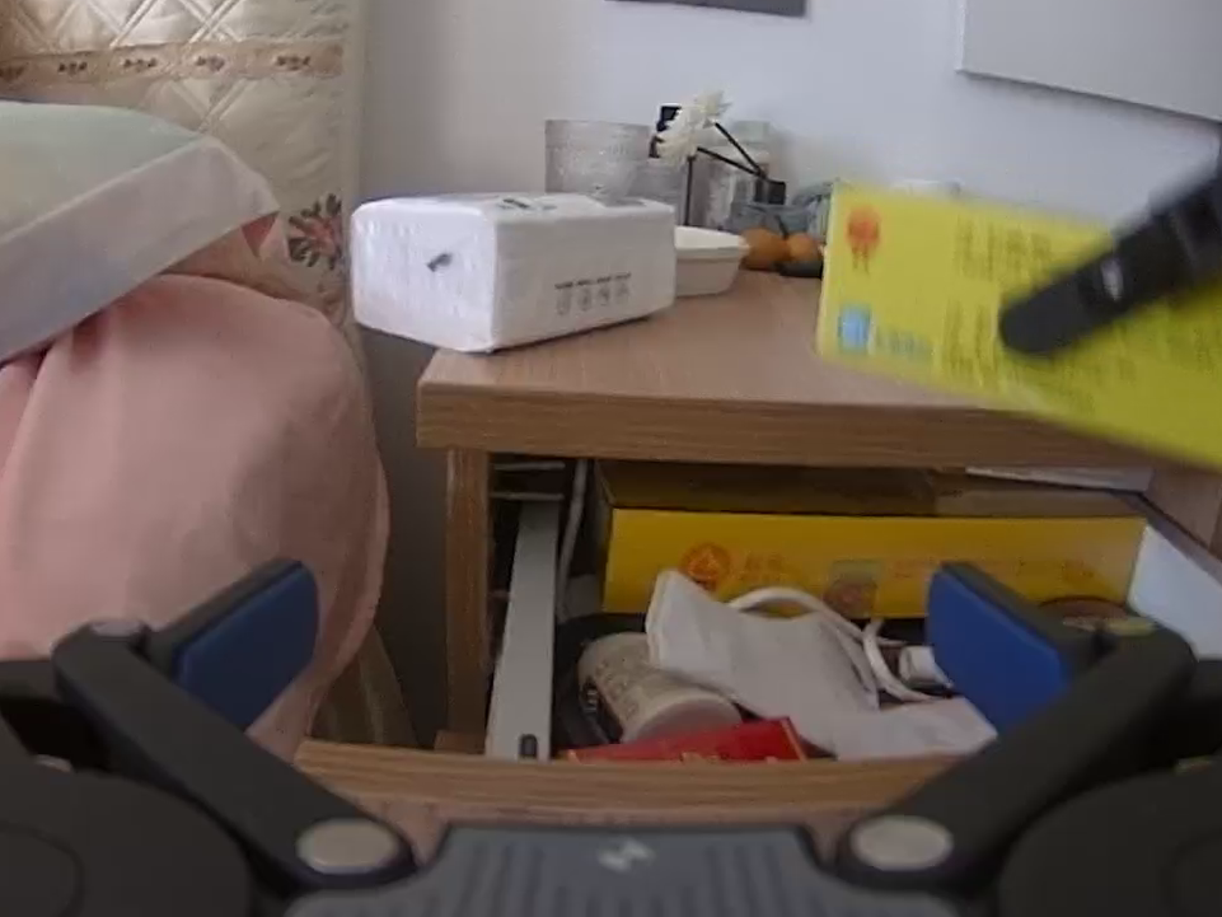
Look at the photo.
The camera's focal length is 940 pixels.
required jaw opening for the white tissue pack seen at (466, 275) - 59 mm
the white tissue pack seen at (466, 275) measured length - 154 mm
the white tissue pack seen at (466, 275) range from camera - 366 mm
